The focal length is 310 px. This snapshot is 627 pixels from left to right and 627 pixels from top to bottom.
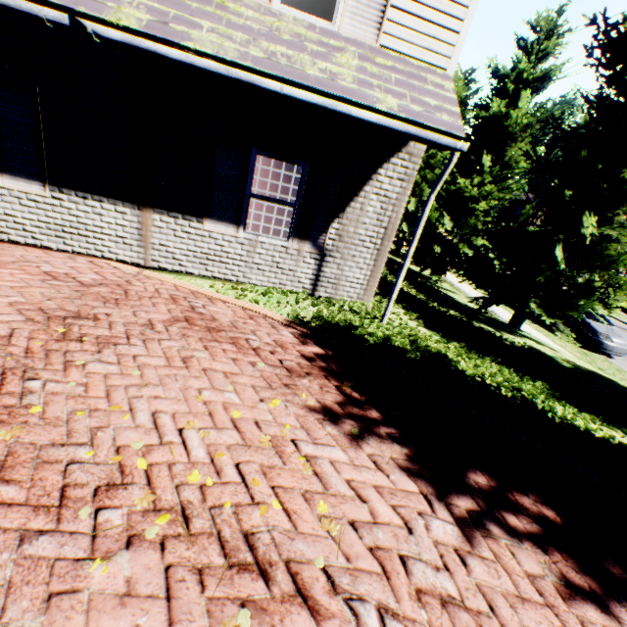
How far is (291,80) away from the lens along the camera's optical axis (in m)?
4.15

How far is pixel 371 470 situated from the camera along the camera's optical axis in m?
2.89

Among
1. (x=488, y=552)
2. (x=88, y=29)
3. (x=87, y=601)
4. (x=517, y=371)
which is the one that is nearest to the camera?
(x=87, y=601)

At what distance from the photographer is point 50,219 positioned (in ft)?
18.6

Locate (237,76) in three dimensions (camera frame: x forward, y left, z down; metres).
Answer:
(3.93, 0.95, -2.96)

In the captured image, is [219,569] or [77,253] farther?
[77,253]

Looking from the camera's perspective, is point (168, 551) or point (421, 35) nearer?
point (168, 551)

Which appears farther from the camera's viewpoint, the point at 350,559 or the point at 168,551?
the point at 350,559

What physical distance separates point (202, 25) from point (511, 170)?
44.8 feet

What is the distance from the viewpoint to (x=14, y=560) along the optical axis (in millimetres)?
1804

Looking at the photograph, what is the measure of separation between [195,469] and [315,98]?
4491 millimetres

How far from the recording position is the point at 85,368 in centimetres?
335

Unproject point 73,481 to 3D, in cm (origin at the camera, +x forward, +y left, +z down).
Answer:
(227, 174, 122)

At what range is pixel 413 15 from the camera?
4984mm

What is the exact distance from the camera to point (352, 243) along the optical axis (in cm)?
654

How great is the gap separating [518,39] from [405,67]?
12131 mm

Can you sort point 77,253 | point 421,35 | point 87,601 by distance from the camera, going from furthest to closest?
point 77,253 > point 421,35 > point 87,601

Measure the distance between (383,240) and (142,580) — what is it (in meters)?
6.20

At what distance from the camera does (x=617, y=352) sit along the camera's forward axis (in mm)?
12500

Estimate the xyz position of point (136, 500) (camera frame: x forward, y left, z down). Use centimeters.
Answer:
(222, 125, 132)

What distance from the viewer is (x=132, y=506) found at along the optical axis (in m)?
2.20

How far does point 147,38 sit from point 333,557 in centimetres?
572

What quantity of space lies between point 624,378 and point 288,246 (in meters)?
12.8
